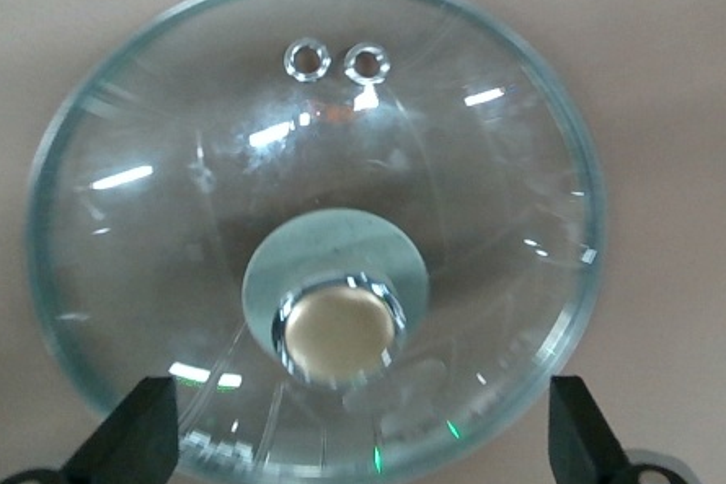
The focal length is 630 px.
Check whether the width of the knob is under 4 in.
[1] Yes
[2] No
1
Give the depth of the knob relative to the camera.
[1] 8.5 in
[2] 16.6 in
1
